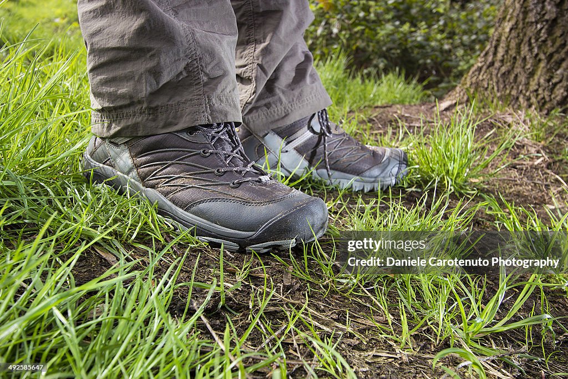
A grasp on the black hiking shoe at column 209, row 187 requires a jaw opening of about 12 centimetres.
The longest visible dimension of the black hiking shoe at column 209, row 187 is 27 centimetres.
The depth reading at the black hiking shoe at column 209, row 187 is 67 centimetres.
